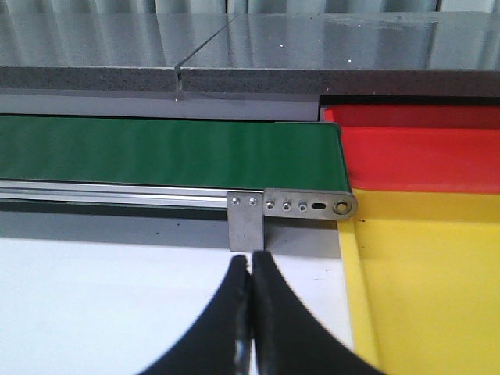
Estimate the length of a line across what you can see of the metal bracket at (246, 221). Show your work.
Actual size ~ 3.2 cm
Endpoints: (228, 222), (263, 221)
Size in the image = sqrt((263 - 228)**2 + (222 - 221)**2) = 35 px
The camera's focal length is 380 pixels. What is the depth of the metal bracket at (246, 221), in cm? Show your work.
Distance from the camera = focal length * actual size / size in the image = 380 * 3.2 / 35 = 34.7 cm
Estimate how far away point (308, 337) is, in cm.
7.0
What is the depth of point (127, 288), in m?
0.34
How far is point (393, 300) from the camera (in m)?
0.31
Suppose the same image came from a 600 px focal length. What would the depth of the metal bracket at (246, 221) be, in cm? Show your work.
Distance from the camera = focal length * actual size / size in the image = 600 * 3.2 / 35 = 54.9 cm
